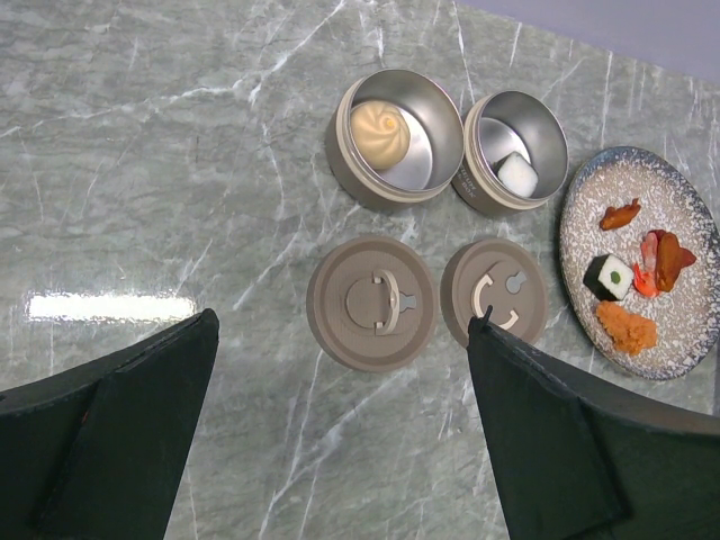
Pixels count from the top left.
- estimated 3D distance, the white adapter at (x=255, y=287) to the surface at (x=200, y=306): Not visible
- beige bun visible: Yes
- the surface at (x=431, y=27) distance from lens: 46 cm
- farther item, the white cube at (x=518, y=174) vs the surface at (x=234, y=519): The white cube at (x=518, y=174)
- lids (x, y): (x=371, y=304)
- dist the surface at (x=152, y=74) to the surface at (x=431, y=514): 43 cm
